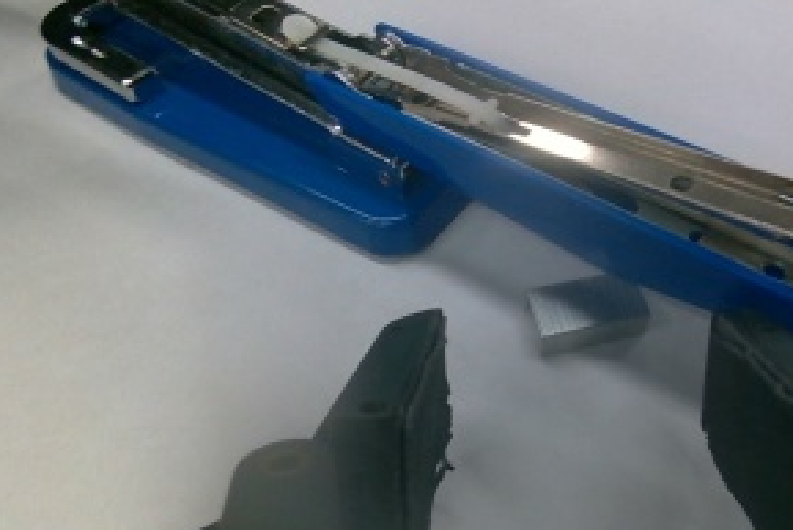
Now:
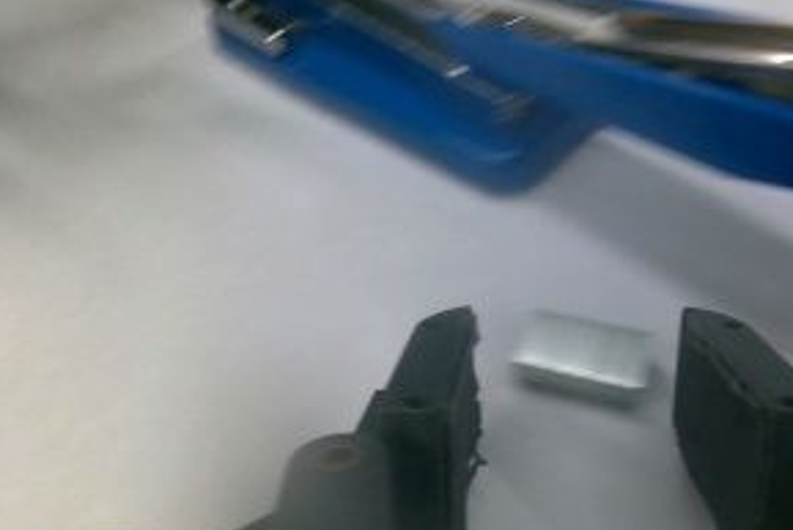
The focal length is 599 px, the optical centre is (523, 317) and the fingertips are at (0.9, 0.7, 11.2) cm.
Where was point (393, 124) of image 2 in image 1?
[272, 179]
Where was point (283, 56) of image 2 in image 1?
[145, 100]
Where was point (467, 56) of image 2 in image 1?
[351, 117]
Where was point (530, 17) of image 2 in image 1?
[415, 89]
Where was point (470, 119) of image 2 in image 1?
[354, 179]
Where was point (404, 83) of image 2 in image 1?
[280, 138]
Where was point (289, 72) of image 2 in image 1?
[151, 119]
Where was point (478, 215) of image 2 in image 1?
[368, 276]
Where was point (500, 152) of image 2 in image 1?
[390, 213]
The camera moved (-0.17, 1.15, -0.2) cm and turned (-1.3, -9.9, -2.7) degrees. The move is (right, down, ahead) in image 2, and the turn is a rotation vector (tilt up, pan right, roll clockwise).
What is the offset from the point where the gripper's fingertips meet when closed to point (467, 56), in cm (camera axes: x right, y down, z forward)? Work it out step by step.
Same point in image 1: (351, 117)
Lens distortion: small
Without the rotation = (351, 117) rotated by (1.3, 9.9, 2.7) degrees = (467, 103)
Shift in y = 103 − 56 = 47 px
Pixels from centre = 103 − 317 = -214 px
Depth = (focal length × move down − pixels from centre × move ahead) ÷ shift = (599 × 1.15 − (-214) × (-0.2)) ÷ 47 = (688.85 − 42.8) ÷ 47 = 646.05 ÷ 47 = 13.7 cm
Right of the camera = (x − centre x) × depth ÷ focal length = (467 − 523) × 13.7 ÷ 599 = -1.3 cm
Down from the camera = (y − centre y) × depth ÷ focal length = (56 − 317) × 13.7 ÷ 599 = -6.0 cm
From the fingertips = (right, down, depth) − fingertips = (-1.3, -6.0, 13.7) − (0.9, 0.7, 11.2) = (-2.2, -6.7, 2.5) cm
Between the fingers? no
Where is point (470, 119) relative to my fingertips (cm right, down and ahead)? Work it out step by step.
Same point in image 1: (354, 179)
Lens distortion: small
Without the rotation = (354, 179) rotated by (1.3, 9.9, 2.7) degrees = (468, 164)
Shift in y = 164 − 119 = 45 px
Pixels from centre = 164 − 317 = -153 px
Depth = (focal length × move down − pixels from centre × move ahead) ÷ shift = (599 × 1.15 − (-153) × (-0.2)) ÷ 45 = (688.85 − 30.6) ÷ 45 = 658.25 ÷ 45 = 14.6 cm
Right of the camera = (x − centre x) × depth ÷ focal length = (470 − 523) × 14.6 ÷ 599 = -1.3 cm
Down from the camera = (y − centre y) × depth ÷ focal length = (119 − 317) × 14.6 ÷ 599 = -4.8 cm
From the fingertips = (right, down, depth) − fingertips = (-1.3, -4.8, 14.6) − (0.9, 0.7, 11.2) = (-2.2, -5.5, 3.4) cm
Between the fingers? no
